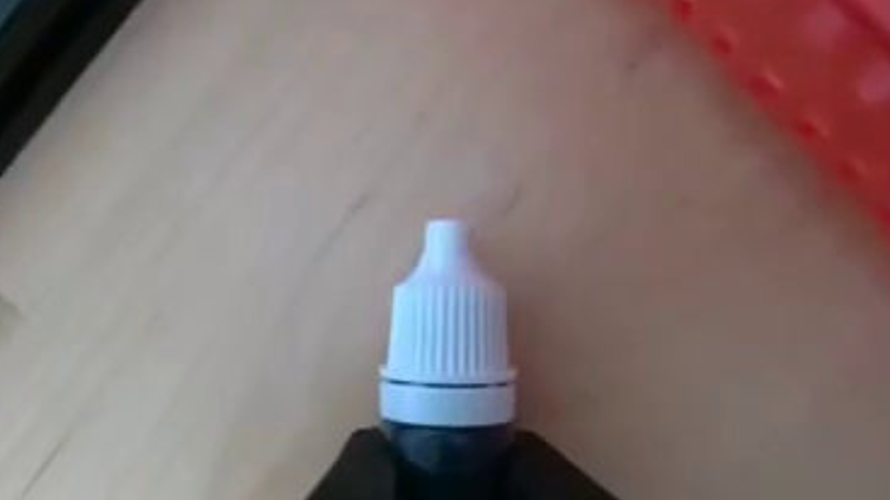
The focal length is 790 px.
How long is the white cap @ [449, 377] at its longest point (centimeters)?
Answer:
About 2 cm.
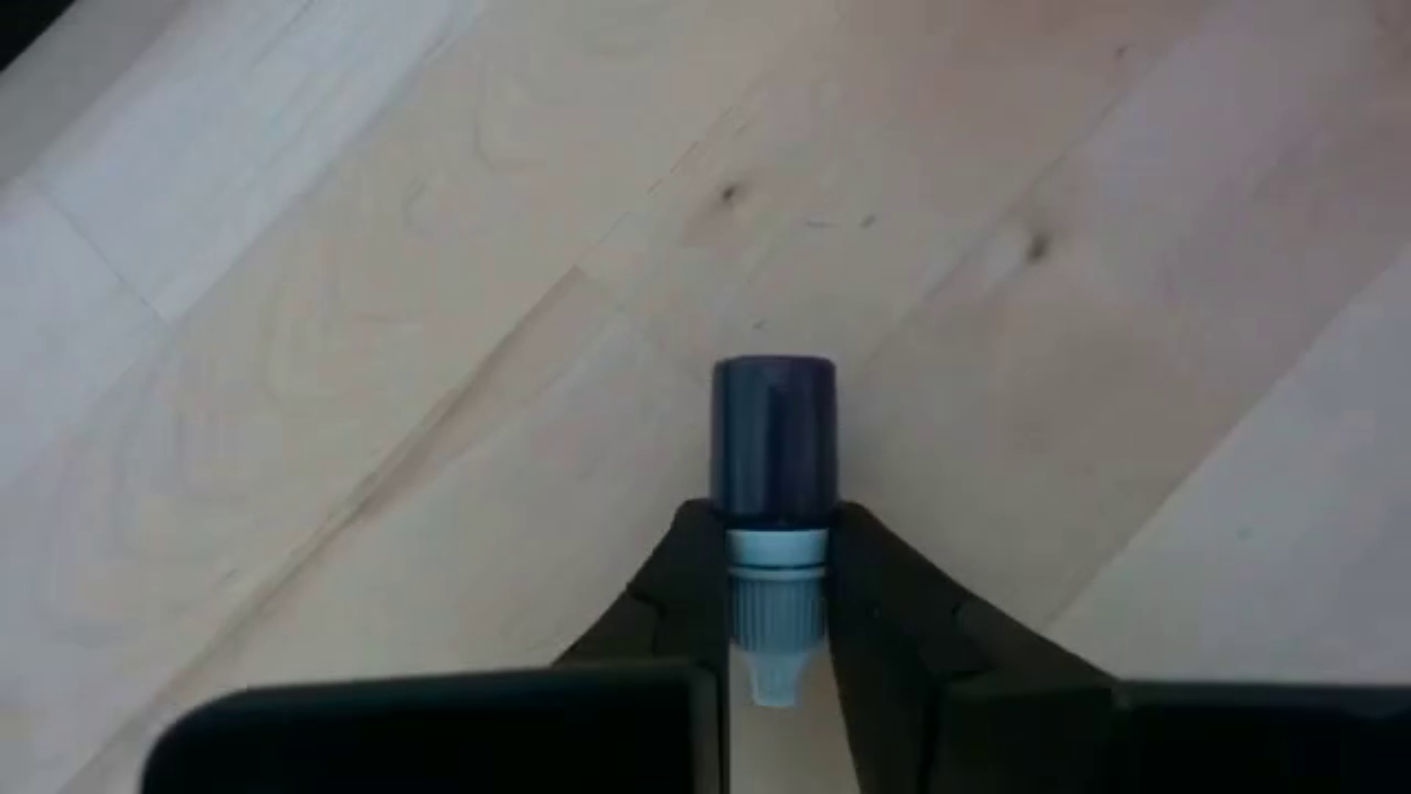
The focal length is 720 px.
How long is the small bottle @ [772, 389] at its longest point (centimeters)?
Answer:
About 4 cm.
